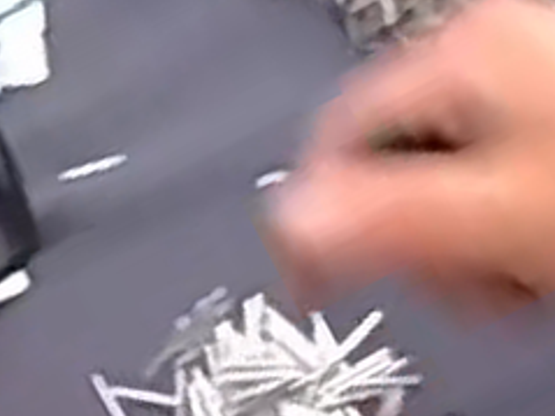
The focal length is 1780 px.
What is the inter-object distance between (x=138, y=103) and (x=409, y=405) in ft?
0.392

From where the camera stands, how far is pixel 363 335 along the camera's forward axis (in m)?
0.484

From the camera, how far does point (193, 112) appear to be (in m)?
0.512

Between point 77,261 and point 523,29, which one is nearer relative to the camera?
point 523,29

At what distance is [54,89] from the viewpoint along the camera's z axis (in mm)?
517

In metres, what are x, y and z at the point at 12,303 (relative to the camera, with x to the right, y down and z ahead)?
(-0.072, 0.026, 0.486)

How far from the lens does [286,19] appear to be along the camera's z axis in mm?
523

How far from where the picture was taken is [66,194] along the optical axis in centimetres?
49.8

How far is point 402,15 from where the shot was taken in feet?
1.678

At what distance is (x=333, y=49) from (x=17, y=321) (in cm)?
12.1

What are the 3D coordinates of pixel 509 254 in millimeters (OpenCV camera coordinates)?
(47, 9, 358)

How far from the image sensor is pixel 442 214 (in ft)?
1.180

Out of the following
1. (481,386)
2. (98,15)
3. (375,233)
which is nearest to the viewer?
(375,233)

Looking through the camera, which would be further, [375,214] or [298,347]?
[298,347]

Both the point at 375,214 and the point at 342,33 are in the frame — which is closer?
the point at 375,214

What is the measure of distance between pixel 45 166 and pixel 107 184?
0.061 ft

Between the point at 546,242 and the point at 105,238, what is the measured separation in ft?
0.558

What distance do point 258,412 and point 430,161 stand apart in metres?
0.131

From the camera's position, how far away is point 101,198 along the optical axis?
0.499 meters

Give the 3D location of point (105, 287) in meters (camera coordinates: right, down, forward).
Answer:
(-0.047, 0.022, 0.487)

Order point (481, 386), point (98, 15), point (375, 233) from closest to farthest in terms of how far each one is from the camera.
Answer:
1. point (375, 233)
2. point (481, 386)
3. point (98, 15)

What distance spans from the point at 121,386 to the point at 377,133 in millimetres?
137

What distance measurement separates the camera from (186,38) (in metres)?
0.524
